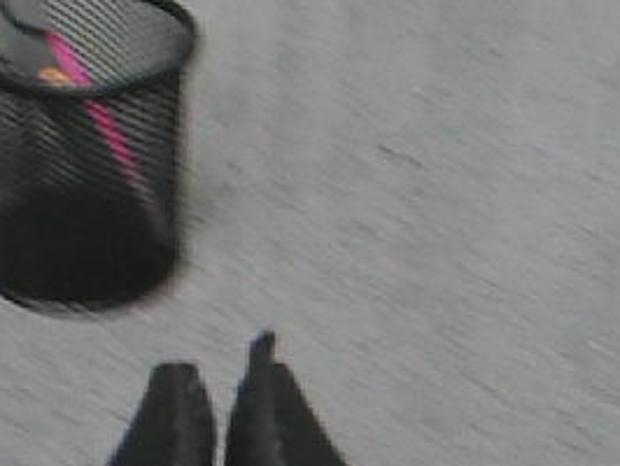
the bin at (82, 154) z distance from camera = 379 millimetres
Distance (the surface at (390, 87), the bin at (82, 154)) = 240 millimetres
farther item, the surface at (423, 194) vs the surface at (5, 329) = The surface at (423, 194)
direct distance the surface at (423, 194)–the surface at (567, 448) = 147 millimetres
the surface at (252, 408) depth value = 101 millimetres
